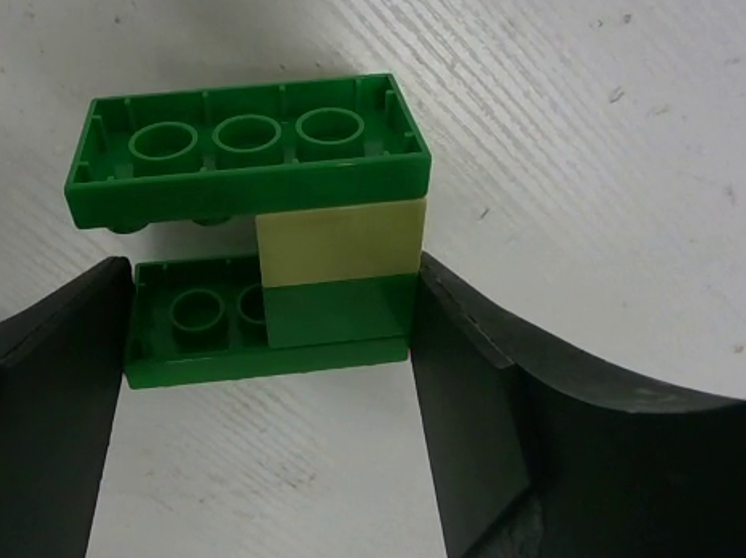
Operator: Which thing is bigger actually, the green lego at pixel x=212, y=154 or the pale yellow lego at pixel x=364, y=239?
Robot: The green lego.
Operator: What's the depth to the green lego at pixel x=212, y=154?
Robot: 5 inches.
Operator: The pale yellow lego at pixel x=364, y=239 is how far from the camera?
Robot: 5 inches.
